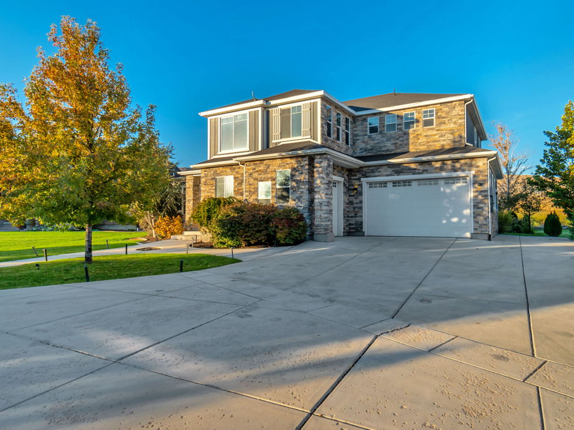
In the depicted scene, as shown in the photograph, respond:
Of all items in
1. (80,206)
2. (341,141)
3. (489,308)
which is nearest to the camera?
(489,308)

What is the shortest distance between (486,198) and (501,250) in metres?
3.80

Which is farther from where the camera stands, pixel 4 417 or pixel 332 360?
pixel 332 360

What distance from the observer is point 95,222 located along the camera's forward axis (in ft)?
32.2

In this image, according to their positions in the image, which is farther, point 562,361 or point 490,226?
point 490,226

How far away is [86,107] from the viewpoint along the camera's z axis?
9.44 m

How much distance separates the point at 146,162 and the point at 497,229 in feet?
62.0

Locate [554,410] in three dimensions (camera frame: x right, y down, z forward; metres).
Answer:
(1.98, 1.45, 2.36)

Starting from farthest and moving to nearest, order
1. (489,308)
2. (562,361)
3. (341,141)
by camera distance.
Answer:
1. (341,141)
2. (489,308)
3. (562,361)

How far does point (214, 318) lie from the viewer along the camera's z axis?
450 centimetres

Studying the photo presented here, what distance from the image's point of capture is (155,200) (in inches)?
436

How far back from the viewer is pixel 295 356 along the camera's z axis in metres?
3.33

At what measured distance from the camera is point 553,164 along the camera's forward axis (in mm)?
17121

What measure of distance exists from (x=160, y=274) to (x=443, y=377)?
7.05 meters

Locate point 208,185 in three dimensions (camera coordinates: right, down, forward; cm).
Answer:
(-415, -158, 1785)

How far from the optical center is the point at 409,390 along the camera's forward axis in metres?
2.66

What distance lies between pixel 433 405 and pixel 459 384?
1.52 ft

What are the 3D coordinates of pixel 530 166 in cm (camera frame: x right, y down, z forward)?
(2169, -432, 2862)

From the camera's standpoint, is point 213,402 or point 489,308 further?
point 489,308

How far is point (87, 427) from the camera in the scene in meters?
2.28

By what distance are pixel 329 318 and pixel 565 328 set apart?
9.68 ft

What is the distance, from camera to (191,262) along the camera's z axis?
9.77 m

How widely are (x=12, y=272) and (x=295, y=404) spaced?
10131 mm
